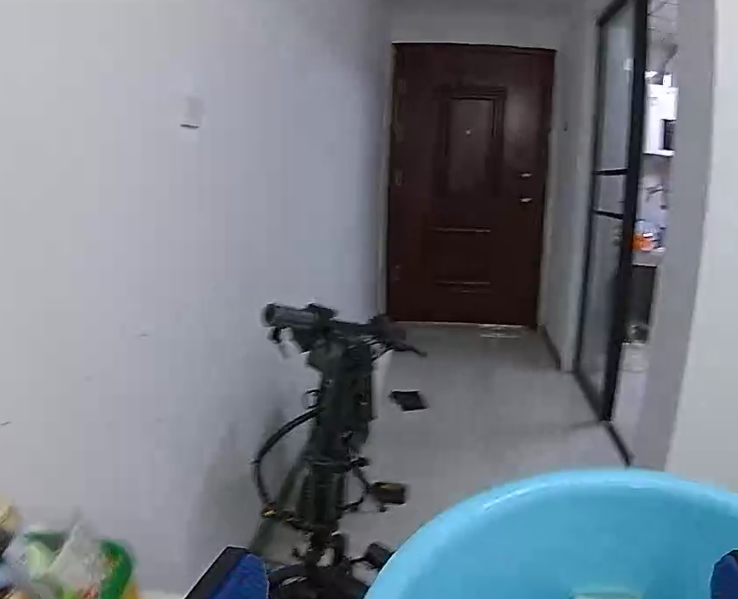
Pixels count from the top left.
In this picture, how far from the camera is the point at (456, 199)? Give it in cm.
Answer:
379.8 centimeters
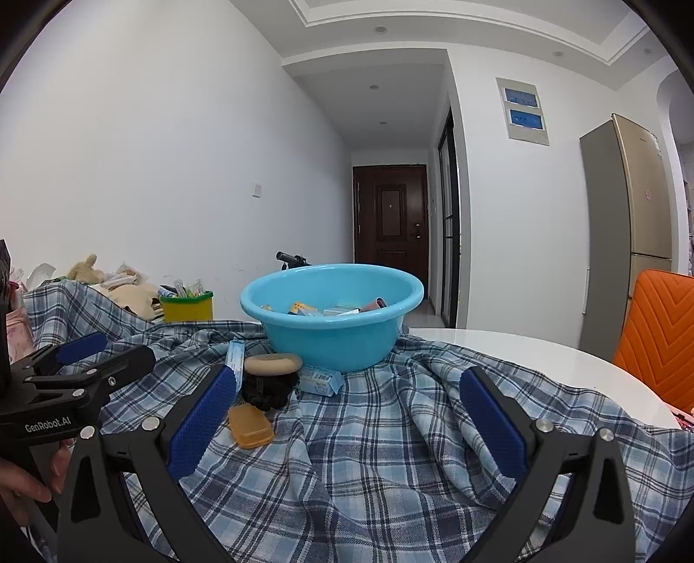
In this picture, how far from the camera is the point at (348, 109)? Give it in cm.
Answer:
230.7 centimeters
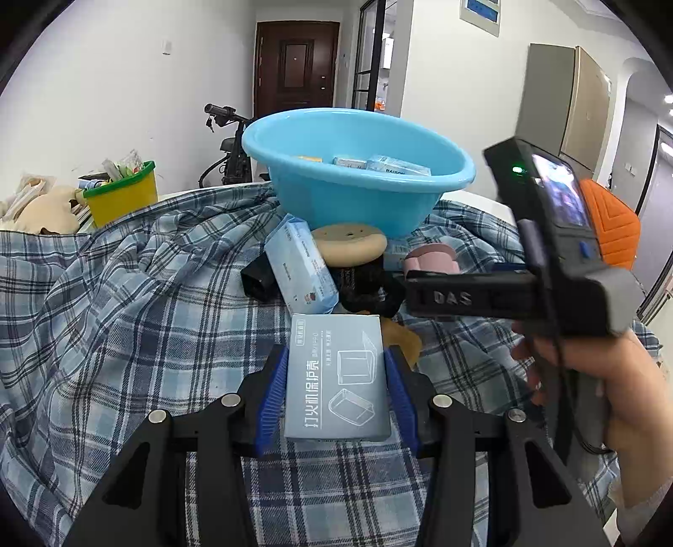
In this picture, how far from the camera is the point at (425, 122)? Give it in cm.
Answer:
130.8 centimeters
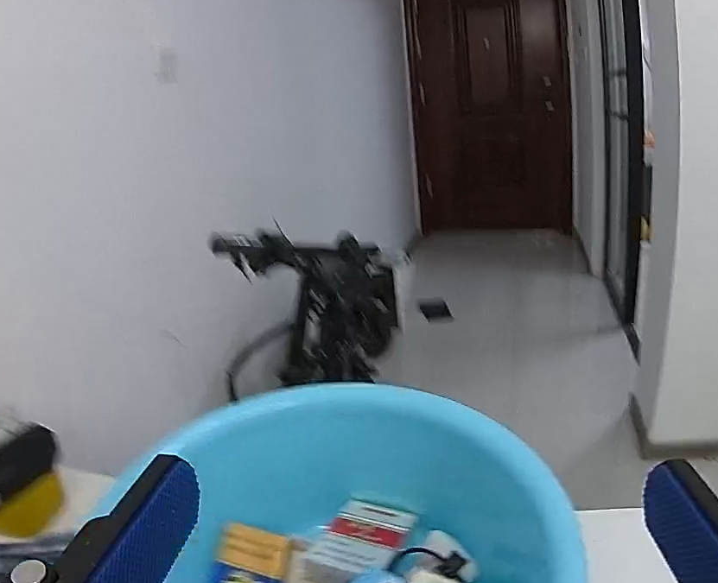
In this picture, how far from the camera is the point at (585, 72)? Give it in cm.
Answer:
277.2 centimeters
